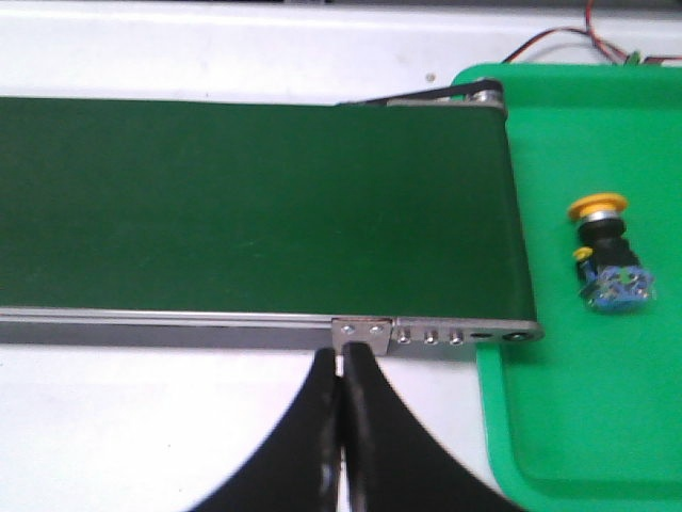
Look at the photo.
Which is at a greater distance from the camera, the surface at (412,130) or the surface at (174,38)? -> surface at (174,38)
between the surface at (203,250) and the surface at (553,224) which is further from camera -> surface at (553,224)
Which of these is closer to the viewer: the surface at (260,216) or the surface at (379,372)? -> surface at (379,372)
